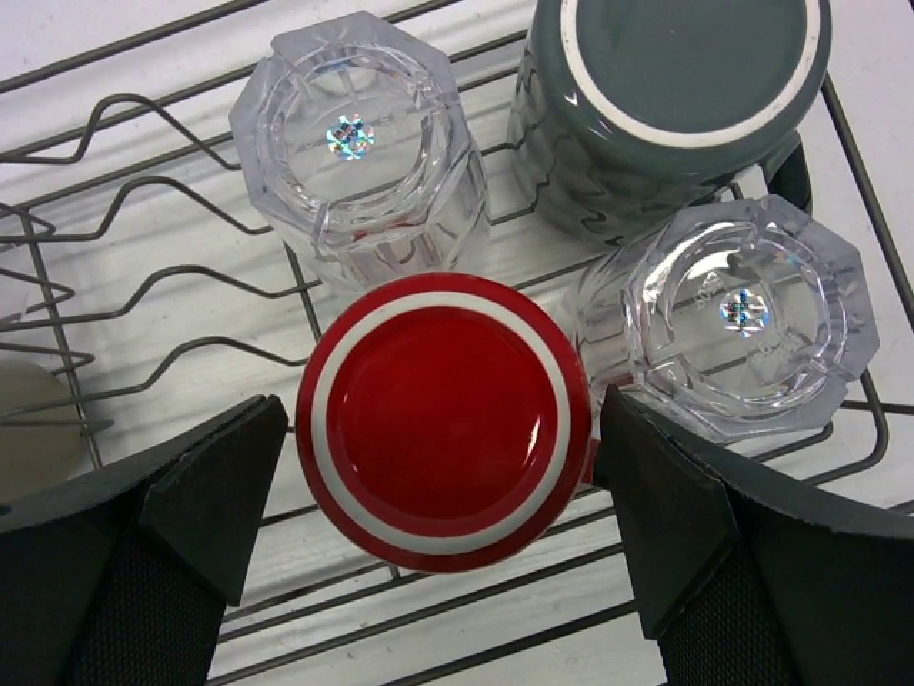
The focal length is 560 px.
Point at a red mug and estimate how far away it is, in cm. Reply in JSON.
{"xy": [443, 413], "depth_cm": 14.9}
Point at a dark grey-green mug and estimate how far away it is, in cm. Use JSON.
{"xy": [649, 100], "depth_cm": 15.2}
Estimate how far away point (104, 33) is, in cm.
27.6
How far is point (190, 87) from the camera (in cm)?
27.1
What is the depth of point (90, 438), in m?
0.252
